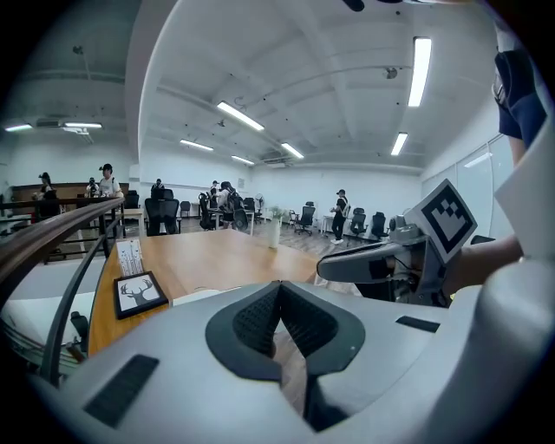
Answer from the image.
pixel (x=378, y=130) distance to camera (feet): 10.1
pixel (x=276, y=107) z distance from camera (feet): 9.8
estimated 3D distance, pixel (x=162, y=238) to pixel (x=305, y=332) (feet): 3.7
pixel (x=162, y=238) depth estimate (feet): 2.6
pixel (x=318, y=227) or pixel (x=210, y=312) nearer camera: pixel (x=210, y=312)
pixel (x=357, y=198) depth (from camera) (feet): 15.5
